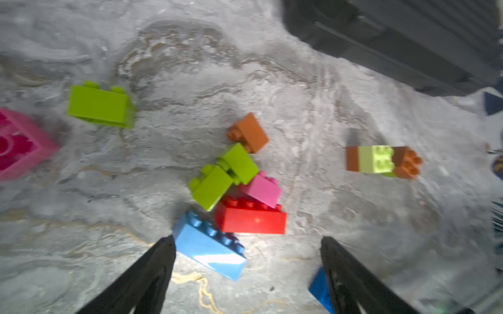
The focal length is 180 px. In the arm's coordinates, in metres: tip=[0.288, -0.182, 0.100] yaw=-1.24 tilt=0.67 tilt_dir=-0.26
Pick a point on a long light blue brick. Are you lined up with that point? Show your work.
Long light blue brick: pixel (209, 244)
Where the gripper would land, going straight down: (216, 213)
Offset right in the picture ≈ -0.008 m
Offset up in the picture ≈ -0.020 m
Picture right, in the arm's axes = (cos(yaw), sin(yaw)) = (cos(-1.24), sin(-1.24)) = (0.325, -0.946)
Picture up, in the arm's axes = (-sin(yaw), cos(yaw)) = (0.946, 0.325)
Move = offset right · picture right + offset up · picture up = -0.008 · (0.325, -0.946) + (-0.020) · (0.946, 0.325) = (-0.022, 0.001) m
Target = tip + move = (0.288, -0.182) + (-0.022, 0.001) = (0.266, -0.181) m
Distance to move = √((-0.022)² + 0.001²) = 0.022 m
Lined up (within 0.02 m)? 0.022 ≥ 0.02, so no
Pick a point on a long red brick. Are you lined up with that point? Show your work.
Long red brick: pixel (251, 220)
Where the gripper would land, going straight down: (216, 213)
Offset right in the picture ≈ 0.030 m
Offset up in the picture ≈ -0.007 m
Picture right, in the arm's axes = (cos(yaw), sin(yaw)) = (cos(-1.24), sin(-1.24)) = (0.325, -0.946)
Picture up, in the arm's axes = (-sin(yaw), cos(yaw)) = (0.946, 0.325)
Move = offset right · picture right + offset up · picture up = 0.030 · (0.325, -0.946) + (-0.007) · (0.946, 0.325) = (0.003, -0.031) m
Target = tip + move = (0.288, -0.182) + (0.003, -0.031) = (0.291, -0.213) m
Distance to move = √(0.003² + (-0.031)²) = 0.031 m
Lined up (within 0.02 m)? 0.031 ≥ 0.02, so no
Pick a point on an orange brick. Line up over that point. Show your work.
Orange brick: pixel (249, 133)
Where the gripper would land, going straight down: (216, 213)
Offset right in the picture ≈ 0.028 m
Offset up in the picture ≈ 0.069 m
Picture right, in the arm's axes = (cos(yaw), sin(yaw)) = (cos(-1.24), sin(-1.24)) = (0.325, -0.946)
Picture up, in the arm's axes = (-sin(yaw), cos(yaw)) = (0.946, 0.325)
Move = offset right · picture right + offset up · picture up = 0.028 · (0.325, -0.946) + 0.069 · (0.946, 0.325) = (0.074, -0.004) m
Target = tip + move = (0.288, -0.182) + (0.074, -0.004) = (0.362, -0.186) m
Distance to move = √(0.074² + (-0.004)²) = 0.074 m
Already lined up (within 0.02 m)? 0.074 ≥ 0.02, so no
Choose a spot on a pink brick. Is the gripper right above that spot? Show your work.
Pink brick: pixel (263, 190)
Where the gripper would land, going straight down: (216, 213)
Offset right in the picture ≈ 0.042 m
Offset up in the picture ≈ 0.018 m
Picture right, in the arm's axes = (cos(yaw), sin(yaw)) = (cos(-1.24), sin(-1.24)) = (0.325, -0.946)
Picture up, in the arm's axes = (-sin(yaw), cos(yaw)) = (0.946, 0.325)
Move = offset right · picture right + offset up · picture up = 0.042 · (0.325, -0.946) + 0.018 · (0.946, 0.325) = (0.031, -0.034) m
Target = tip + move = (0.288, -0.182) + (0.031, -0.034) = (0.319, -0.216) m
Distance to move = √(0.031² + (-0.034)²) = 0.046 m
Lined up (within 0.02 m)? 0.046 ≥ 0.02, so no
